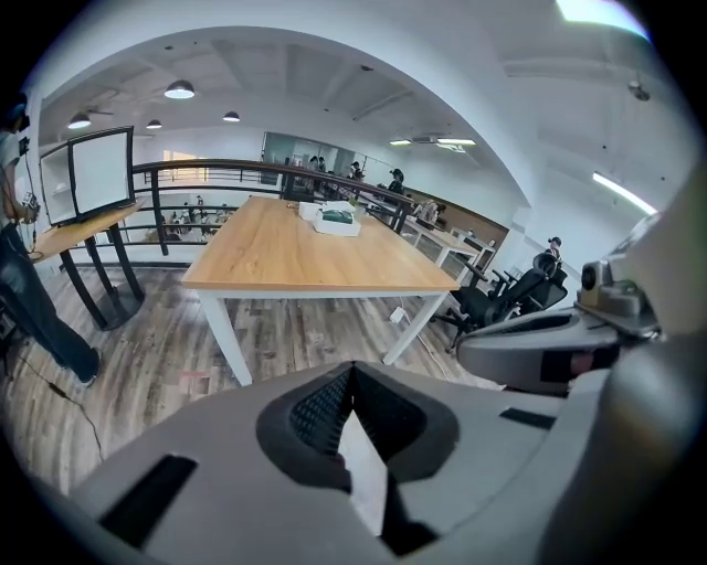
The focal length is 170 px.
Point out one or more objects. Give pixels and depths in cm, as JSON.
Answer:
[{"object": "tissue holder", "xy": [337, 220], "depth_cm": 74.3}]

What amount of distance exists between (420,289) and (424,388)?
1.922ft

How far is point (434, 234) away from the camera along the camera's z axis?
5.999 feet

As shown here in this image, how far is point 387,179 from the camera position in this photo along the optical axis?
564.3 cm

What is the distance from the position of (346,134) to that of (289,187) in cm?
557.1

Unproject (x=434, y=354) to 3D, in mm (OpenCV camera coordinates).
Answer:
(720, 654, 1311)

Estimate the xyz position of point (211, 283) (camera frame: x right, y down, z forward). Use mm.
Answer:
(-328, 5, 319)

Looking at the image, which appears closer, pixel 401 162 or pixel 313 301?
pixel 313 301

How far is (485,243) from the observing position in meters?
4.000

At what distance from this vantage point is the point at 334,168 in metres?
5.352

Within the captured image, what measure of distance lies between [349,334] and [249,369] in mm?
736

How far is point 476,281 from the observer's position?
1.223 metres

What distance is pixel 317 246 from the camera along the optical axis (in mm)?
606

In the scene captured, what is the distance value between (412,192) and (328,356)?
257.26 inches

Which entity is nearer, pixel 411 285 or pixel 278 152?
pixel 411 285

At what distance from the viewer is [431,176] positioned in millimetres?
5111

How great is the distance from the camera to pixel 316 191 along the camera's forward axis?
538.5 cm

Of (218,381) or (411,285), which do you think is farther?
(218,381)
